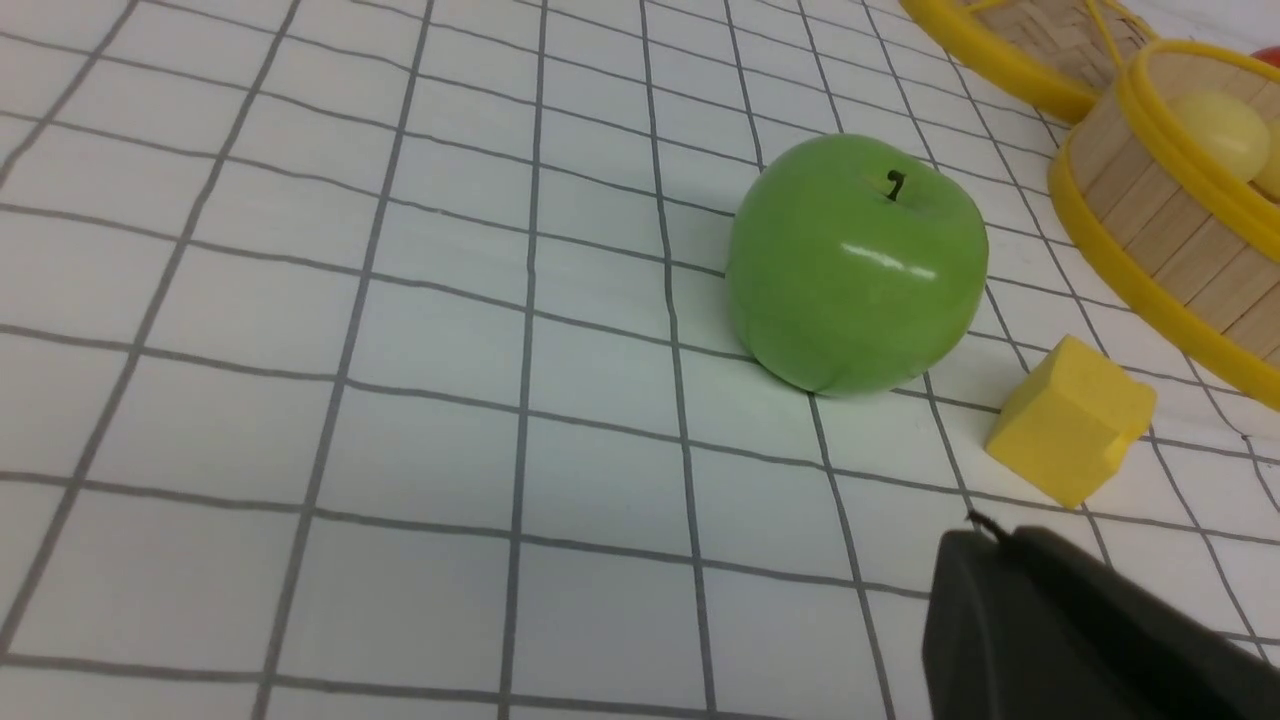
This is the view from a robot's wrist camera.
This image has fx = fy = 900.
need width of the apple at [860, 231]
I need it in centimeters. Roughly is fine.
Something like 8 centimeters.
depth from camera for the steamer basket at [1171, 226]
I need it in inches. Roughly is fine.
It's 15 inches away.
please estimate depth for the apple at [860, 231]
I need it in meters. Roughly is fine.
I'd say 0.25 meters.
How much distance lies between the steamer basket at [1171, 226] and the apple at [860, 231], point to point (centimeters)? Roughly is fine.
About 22 centimeters, straight-line.
